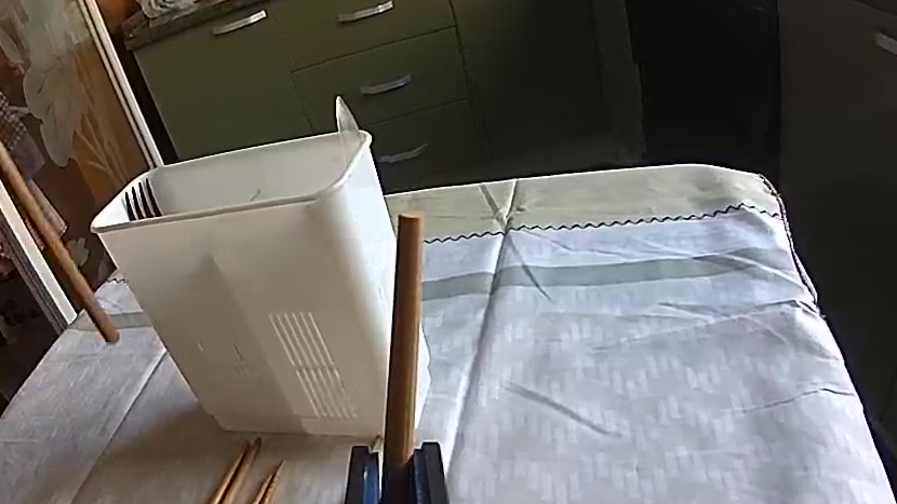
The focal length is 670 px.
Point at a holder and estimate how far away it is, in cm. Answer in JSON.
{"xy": [260, 291], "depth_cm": 31.1}
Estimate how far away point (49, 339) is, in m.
2.01
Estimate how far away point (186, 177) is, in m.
0.35
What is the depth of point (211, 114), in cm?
178.4
